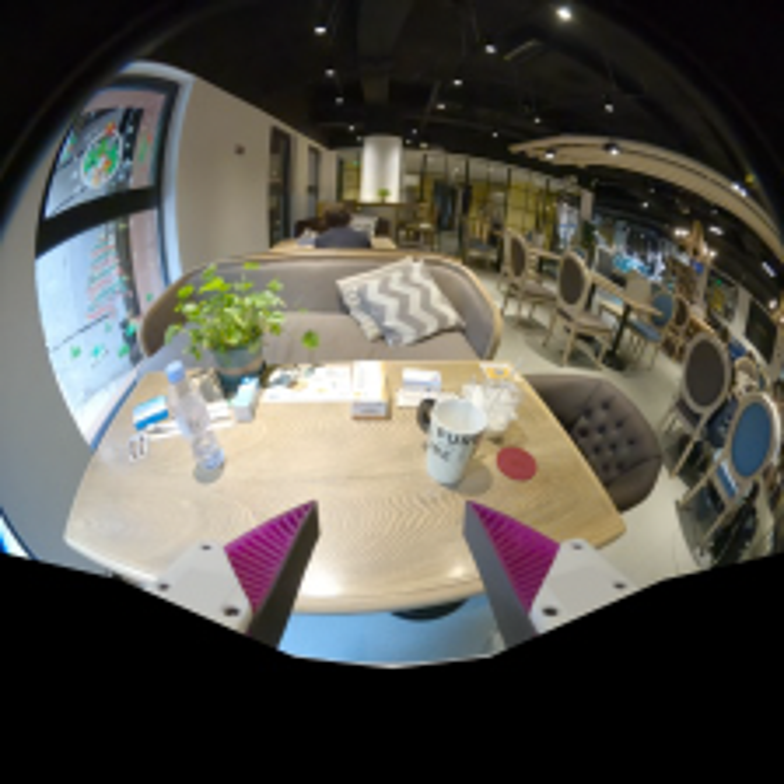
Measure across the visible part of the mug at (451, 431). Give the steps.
Real size: about 13.8 cm
Edge pixels: (451, 400), (451, 481)
Size in pixels = 481 - 400 = 81 px
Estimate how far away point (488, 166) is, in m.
4.911
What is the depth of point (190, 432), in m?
0.431
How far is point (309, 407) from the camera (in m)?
0.670
